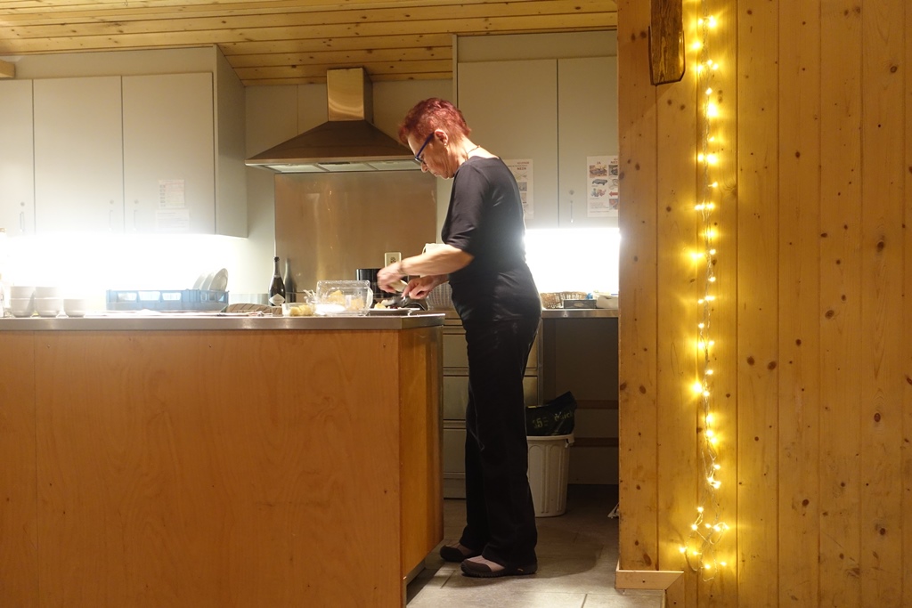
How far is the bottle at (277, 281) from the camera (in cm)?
655.0
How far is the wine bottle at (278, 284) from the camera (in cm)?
655.0
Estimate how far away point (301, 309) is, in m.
4.07
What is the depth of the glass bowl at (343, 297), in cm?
413.3
